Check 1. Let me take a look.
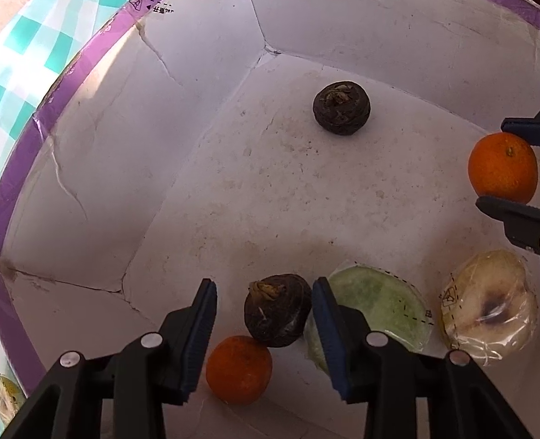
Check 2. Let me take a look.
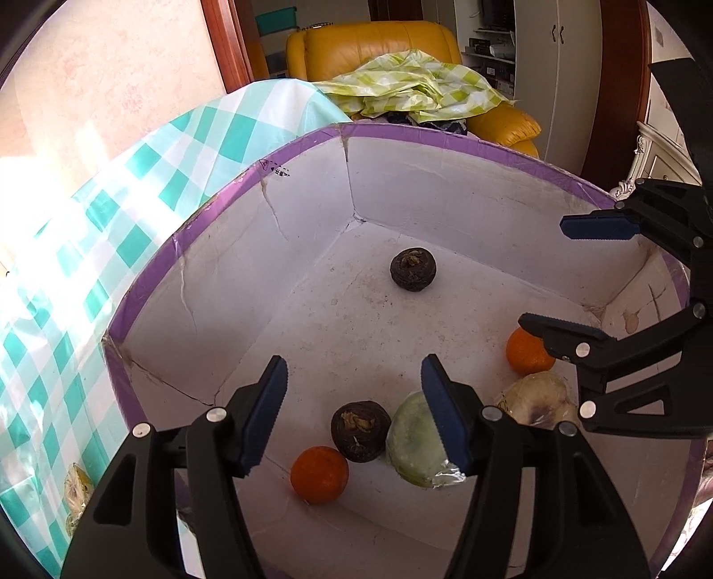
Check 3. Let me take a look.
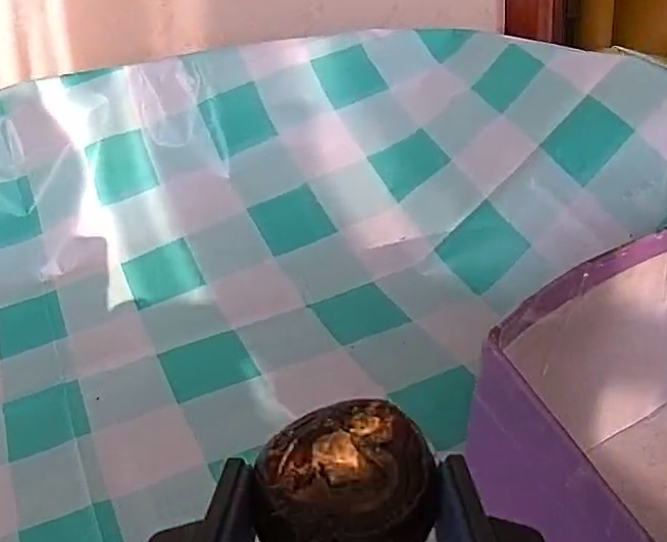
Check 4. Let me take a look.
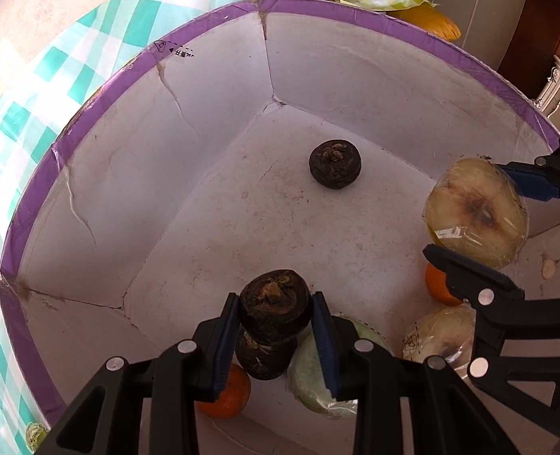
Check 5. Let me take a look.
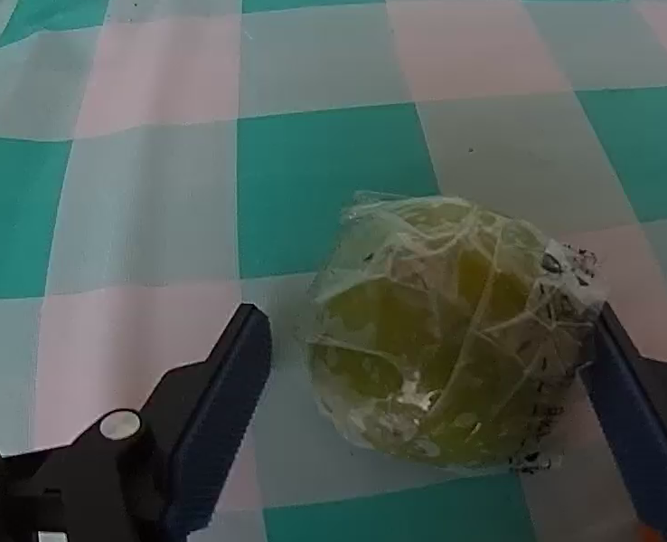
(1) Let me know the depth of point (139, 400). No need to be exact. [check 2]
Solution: 89 millimetres.
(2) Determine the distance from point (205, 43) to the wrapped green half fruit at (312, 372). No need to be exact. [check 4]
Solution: 209 millimetres.
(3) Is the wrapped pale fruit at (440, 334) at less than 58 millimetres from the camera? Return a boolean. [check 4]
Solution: False
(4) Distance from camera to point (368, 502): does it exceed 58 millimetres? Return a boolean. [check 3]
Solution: True
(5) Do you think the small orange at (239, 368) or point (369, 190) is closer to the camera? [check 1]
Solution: The small orange at (239, 368).
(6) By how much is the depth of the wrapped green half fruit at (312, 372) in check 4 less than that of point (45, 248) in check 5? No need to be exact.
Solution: 37 millimetres.
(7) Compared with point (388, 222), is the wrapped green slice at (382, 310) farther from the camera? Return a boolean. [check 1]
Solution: False
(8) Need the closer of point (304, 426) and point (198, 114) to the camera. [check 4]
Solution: Point (304, 426).
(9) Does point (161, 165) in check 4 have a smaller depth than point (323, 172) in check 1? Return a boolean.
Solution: True
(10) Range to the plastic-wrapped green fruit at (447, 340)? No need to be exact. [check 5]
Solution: 94 millimetres.
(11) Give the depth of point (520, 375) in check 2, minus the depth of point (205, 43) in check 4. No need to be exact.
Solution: 34 millimetres.
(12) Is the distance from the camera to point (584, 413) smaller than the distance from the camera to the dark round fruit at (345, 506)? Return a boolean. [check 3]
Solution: False
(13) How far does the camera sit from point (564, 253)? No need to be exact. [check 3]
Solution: 426 millimetres.
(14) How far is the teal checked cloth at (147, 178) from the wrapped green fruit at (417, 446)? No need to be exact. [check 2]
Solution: 516 millimetres.
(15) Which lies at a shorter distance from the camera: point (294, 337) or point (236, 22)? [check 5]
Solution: Point (294, 337).
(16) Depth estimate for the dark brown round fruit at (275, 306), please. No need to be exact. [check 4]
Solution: 106 millimetres.
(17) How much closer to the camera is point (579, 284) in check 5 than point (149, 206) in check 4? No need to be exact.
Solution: 57 millimetres.
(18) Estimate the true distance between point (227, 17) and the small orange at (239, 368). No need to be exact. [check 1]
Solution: 227 millimetres.
